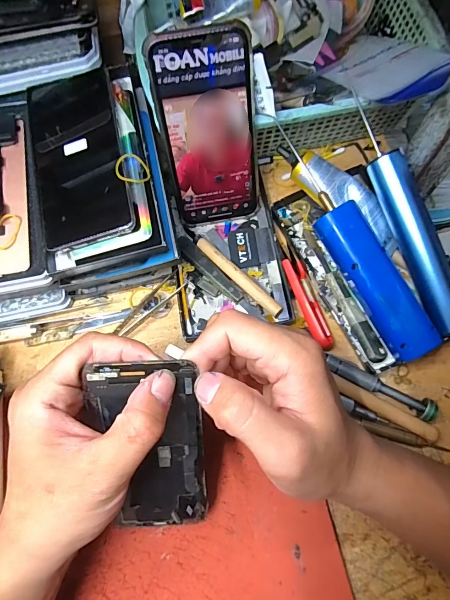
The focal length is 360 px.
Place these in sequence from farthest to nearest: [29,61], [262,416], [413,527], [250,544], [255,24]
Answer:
[255,24]
[29,61]
[250,544]
[413,527]
[262,416]

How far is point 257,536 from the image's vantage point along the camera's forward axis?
26.5 cm

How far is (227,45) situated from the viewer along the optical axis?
0.836 feet

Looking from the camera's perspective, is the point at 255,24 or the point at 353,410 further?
the point at 255,24

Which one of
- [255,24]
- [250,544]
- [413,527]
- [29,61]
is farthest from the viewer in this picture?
[255,24]

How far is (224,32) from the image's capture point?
251 millimetres

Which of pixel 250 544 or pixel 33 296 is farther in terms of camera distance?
pixel 33 296

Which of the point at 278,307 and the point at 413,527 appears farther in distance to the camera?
the point at 278,307

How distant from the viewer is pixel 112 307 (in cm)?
33.6

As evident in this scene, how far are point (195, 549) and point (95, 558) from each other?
0.074 m

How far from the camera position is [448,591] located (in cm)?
25.3

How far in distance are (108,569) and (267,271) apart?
264mm

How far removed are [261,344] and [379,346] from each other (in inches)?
6.02

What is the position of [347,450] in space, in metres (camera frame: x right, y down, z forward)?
(0.065, 0.081, 0.194)

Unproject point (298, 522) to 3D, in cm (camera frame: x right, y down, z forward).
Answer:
(5.4, 16.4, 26.7)

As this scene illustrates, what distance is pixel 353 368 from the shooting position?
0.294 meters

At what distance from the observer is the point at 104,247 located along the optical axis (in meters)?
0.291

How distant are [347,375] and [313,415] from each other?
12.1 cm

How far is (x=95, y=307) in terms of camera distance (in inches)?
13.21

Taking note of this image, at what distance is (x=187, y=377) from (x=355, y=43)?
0.388 metres

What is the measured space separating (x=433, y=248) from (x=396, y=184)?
2.36 inches

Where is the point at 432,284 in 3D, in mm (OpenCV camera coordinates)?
(167, -13, 291)

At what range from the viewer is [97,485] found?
178 mm
